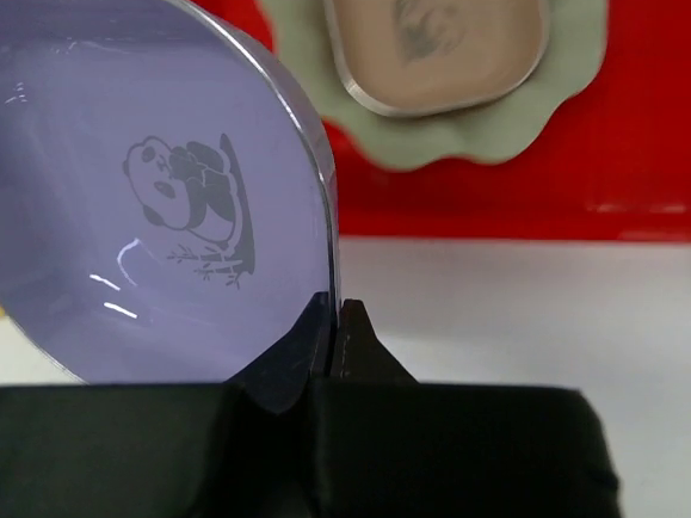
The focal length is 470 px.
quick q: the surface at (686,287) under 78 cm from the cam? yes
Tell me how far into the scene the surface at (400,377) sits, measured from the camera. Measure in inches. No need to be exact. 3 in
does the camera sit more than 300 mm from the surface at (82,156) no
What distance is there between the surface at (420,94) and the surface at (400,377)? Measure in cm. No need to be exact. 29 cm
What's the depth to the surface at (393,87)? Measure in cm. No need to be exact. 33 cm
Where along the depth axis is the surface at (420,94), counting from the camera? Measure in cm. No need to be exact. 33 cm
